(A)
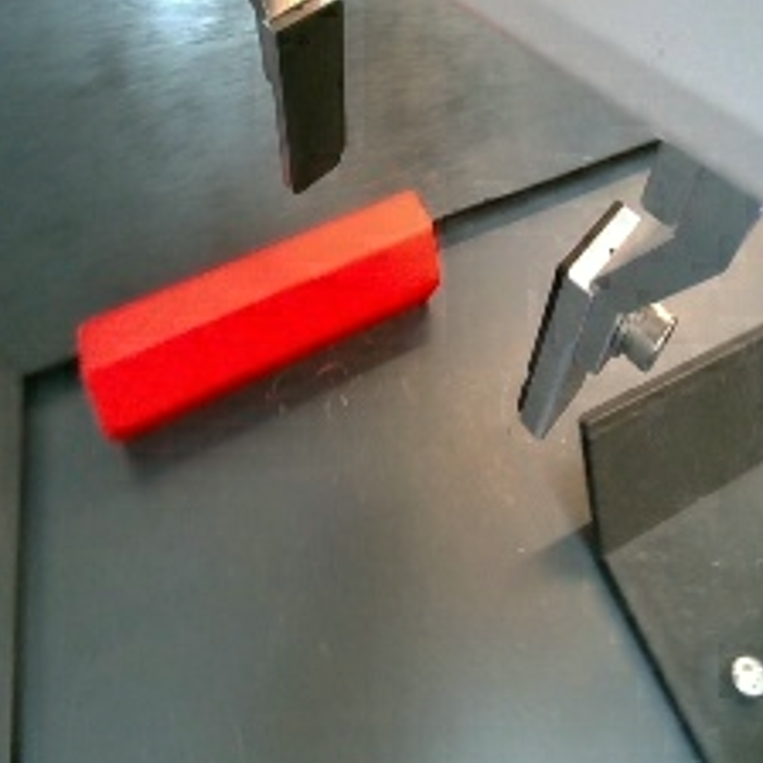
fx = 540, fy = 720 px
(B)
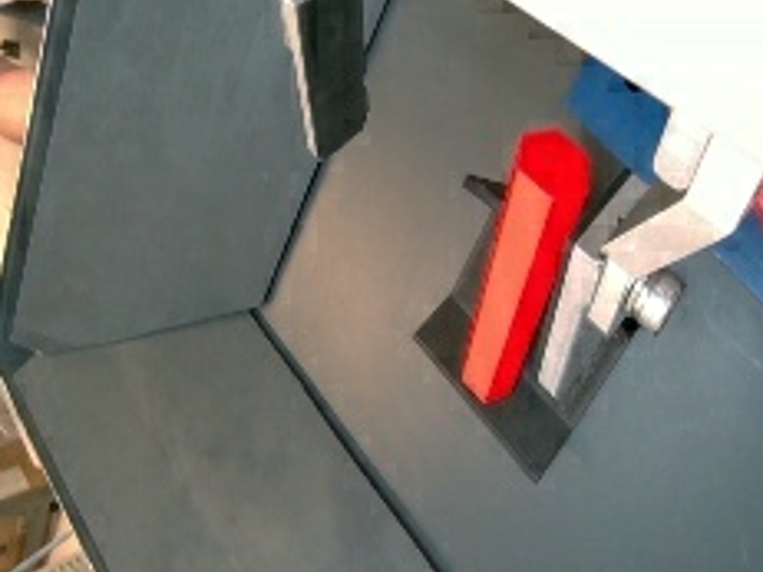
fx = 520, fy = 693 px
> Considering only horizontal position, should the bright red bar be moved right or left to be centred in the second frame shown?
left
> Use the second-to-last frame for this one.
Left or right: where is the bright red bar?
left
